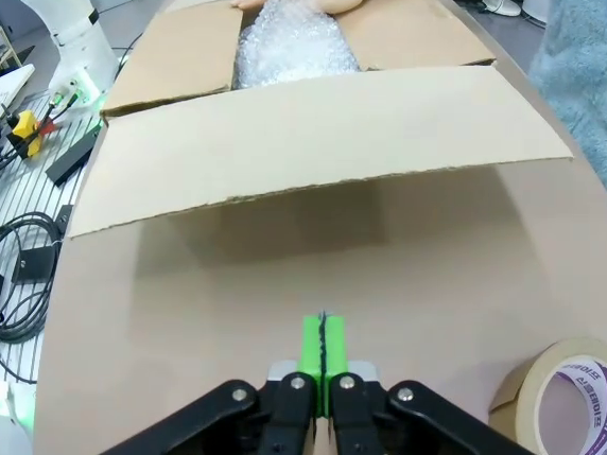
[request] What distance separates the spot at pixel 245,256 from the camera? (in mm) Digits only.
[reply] 327
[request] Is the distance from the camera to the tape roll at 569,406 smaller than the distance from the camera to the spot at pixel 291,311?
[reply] Yes.
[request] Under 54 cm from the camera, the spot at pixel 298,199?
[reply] Yes.
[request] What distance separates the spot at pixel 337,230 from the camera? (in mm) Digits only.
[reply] 324
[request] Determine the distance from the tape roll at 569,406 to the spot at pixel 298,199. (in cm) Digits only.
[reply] 28.2
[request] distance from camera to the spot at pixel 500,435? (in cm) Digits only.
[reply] 7.4
